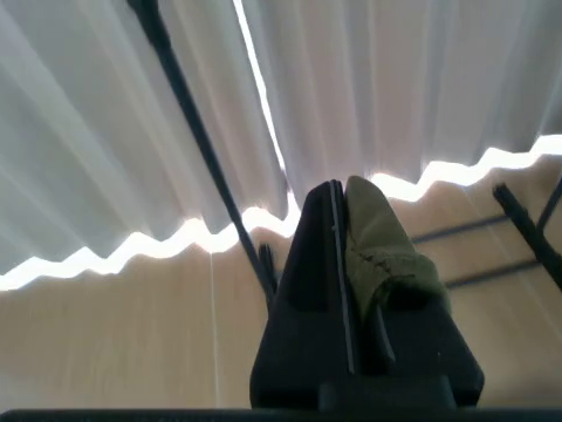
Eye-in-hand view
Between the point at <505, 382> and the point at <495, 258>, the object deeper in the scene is the point at <495, 258>.
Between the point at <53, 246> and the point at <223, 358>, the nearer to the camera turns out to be the point at <223, 358>.
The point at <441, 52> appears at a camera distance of 86.0cm.
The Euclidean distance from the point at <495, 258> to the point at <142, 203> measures 96.4cm.
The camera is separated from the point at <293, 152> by 100.2cm.
